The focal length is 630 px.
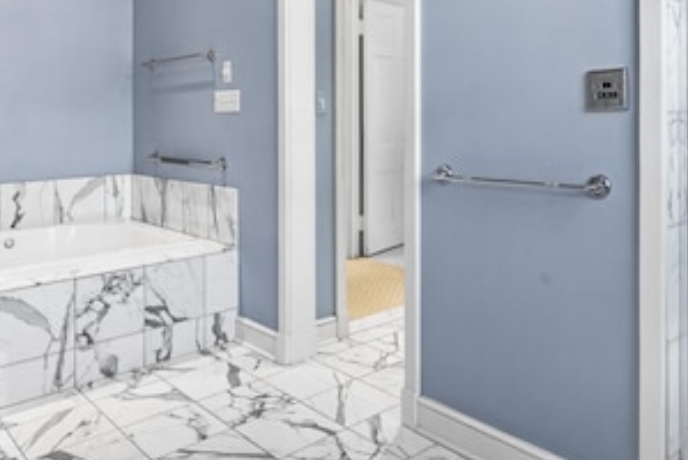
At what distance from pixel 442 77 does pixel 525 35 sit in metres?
0.33

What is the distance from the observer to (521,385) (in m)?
1.88

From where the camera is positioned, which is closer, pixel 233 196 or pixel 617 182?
pixel 617 182

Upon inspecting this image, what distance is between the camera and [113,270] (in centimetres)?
272

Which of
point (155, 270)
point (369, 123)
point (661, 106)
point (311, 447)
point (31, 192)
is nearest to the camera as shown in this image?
point (661, 106)

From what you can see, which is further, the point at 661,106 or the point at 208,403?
the point at 208,403

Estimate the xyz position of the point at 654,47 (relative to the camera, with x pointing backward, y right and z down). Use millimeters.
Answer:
(-1407, 749, -440)

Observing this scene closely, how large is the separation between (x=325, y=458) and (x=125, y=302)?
3.81ft

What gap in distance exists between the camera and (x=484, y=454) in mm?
2017

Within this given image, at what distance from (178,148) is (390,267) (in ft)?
5.83

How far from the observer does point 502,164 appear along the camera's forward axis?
181cm

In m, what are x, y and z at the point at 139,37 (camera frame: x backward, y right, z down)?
(-3.65, -1.19, -1.14)

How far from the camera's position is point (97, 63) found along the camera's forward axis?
365 centimetres

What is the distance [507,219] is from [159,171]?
92.1 inches

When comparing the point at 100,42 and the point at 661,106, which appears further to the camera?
the point at 100,42

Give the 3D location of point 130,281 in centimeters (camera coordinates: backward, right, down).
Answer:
(-278, -89, 19)

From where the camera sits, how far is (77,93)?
3.61 m

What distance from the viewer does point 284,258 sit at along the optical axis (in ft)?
9.18

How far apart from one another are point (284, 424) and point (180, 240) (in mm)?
1219

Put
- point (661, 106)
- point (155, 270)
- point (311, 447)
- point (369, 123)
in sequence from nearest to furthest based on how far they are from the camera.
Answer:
point (661, 106) < point (311, 447) < point (155, 270) < point (369, 123)

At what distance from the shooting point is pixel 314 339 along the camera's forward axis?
2.96m

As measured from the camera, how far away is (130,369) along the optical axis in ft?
9.32

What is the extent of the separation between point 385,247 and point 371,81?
1.31 meters
